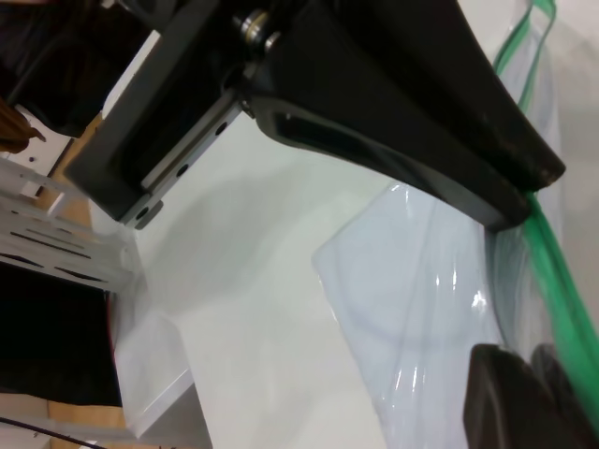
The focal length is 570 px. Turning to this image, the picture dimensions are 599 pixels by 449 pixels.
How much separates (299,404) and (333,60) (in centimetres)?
32.2

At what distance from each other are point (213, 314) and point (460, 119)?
400 millimetres

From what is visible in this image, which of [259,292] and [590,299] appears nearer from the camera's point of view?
[590,299]

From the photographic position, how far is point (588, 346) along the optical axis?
11.6 centimetres

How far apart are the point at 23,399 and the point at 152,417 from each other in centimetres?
32.3

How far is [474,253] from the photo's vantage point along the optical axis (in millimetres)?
331

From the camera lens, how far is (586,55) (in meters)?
0.33

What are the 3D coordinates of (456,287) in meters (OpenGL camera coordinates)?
(0.095, -0.034, -0.334)

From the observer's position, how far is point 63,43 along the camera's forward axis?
151.1cm

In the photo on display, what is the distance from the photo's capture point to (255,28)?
0.396 ft

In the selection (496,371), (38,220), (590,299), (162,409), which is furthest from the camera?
(38,220)

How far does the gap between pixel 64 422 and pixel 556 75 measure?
3.014ft

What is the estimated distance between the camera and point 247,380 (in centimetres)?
44.2

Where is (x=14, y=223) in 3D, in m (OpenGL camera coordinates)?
(-0.588, 0.013, -1.208)

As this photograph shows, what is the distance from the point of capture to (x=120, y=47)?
1.56m

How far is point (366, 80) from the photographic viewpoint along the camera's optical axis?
0.388 ft
